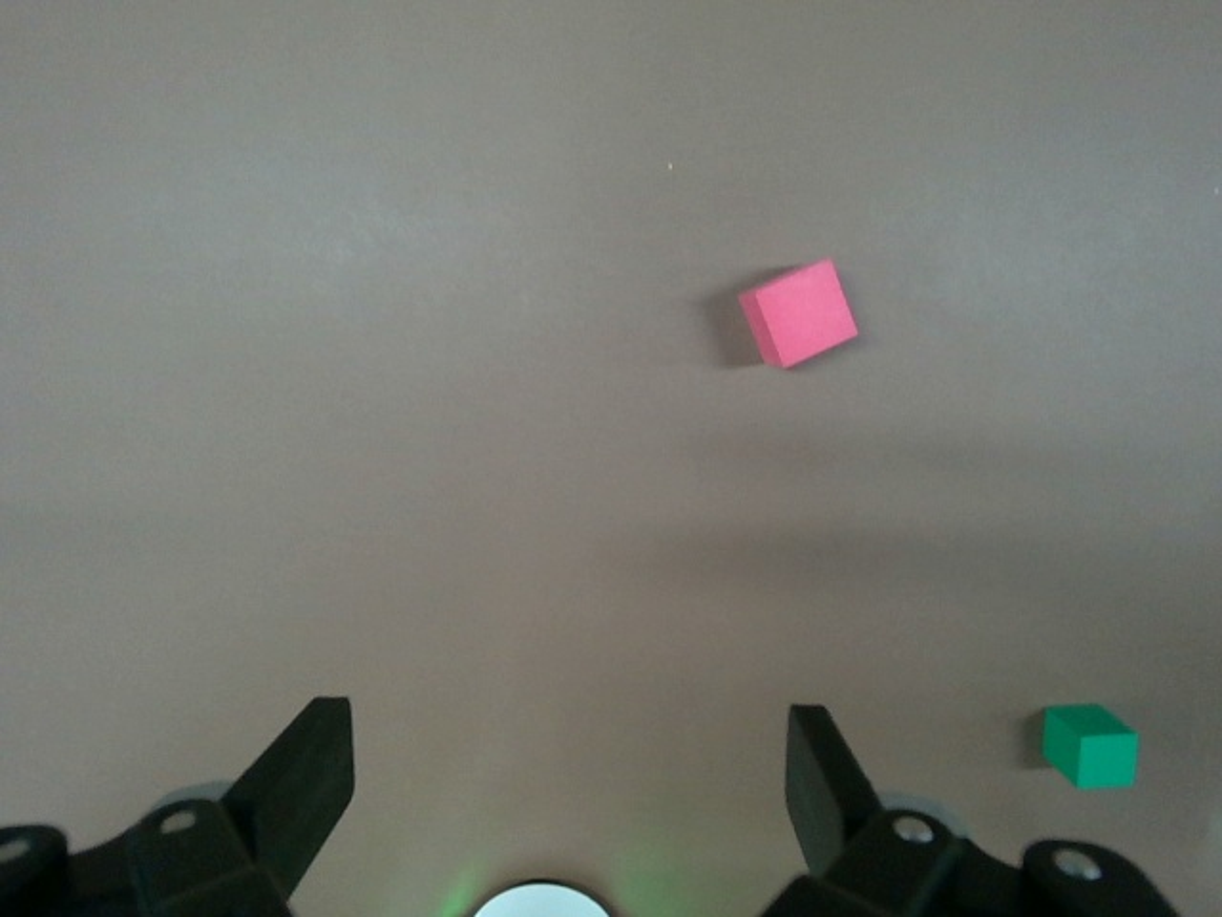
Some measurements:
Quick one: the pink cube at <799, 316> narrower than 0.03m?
no
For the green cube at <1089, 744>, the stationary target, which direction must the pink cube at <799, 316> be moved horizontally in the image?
right
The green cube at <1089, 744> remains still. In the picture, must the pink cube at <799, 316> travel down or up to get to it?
down
